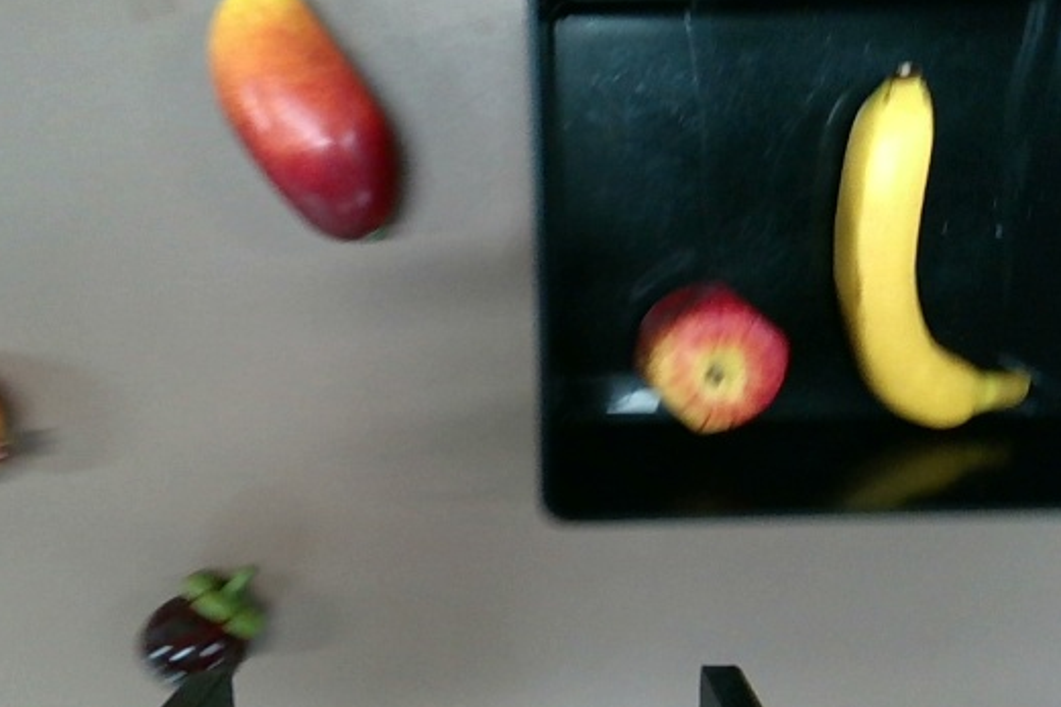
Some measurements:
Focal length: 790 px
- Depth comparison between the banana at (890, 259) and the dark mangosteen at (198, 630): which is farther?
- The dark mangosteen
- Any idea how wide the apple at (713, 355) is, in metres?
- About 0.075 metres
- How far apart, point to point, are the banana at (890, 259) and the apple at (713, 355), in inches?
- About 4.0 inches
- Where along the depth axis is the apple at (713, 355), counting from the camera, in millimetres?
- About 376 millimetres
